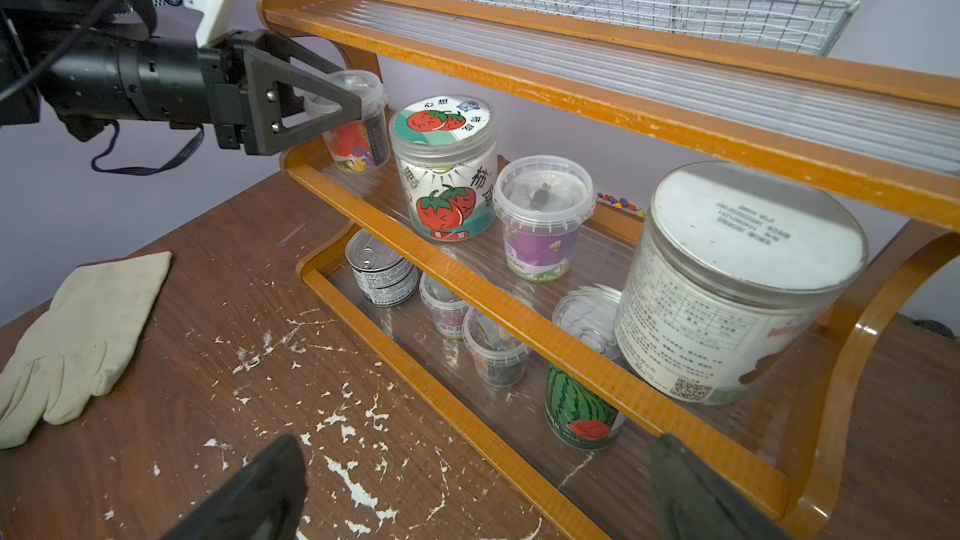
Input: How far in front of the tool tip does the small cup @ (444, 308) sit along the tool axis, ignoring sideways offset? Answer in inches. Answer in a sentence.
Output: The forward offset of the small cup @ (444, 308) from the gripper's fingertips along the approach axis is 9.4in.
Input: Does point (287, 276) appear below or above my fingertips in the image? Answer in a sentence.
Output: In the image, point (287, 276) is above the fingertips.
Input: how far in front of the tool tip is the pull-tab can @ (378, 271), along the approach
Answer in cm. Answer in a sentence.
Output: The gripper's remaining advance to be level with the pull-tab can @ (378, 271) is 28.6cm.
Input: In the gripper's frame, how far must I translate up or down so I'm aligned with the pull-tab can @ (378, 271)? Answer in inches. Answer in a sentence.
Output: In the tool frame, the vertical correction needed to align with the pull-tab can @ (378, 271) is 4.4in down.
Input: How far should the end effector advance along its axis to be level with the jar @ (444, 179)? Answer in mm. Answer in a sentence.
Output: Along the tool axis, the jar @ (444, 179) sits beyond the tool tip by 200mm.
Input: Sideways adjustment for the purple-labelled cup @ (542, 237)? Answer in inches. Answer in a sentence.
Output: The side offset from the fingertips to the purple-labelled cup @ (542, 237) works out to 1.7in right.
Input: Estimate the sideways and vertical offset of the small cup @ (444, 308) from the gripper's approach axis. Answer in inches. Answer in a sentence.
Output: The alignment correction needed for the small cup @ (444, 308) in the tool frame is 1.2in left and 4.8in down.
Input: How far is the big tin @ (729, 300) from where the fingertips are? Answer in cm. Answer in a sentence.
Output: The Euclidean distance from the gripper fingertips to the big tin @ (729, 300) is 12.8cm.
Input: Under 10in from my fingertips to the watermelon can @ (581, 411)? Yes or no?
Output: Yes.
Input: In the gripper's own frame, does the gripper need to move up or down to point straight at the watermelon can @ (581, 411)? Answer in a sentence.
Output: For pointing at the watermelon can @ (581, 411), the required vertical shift in gripper coordinates is down.
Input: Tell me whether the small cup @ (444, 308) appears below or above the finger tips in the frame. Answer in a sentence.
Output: In the frame, the small cup @ (444, 308) is above the finger tips.
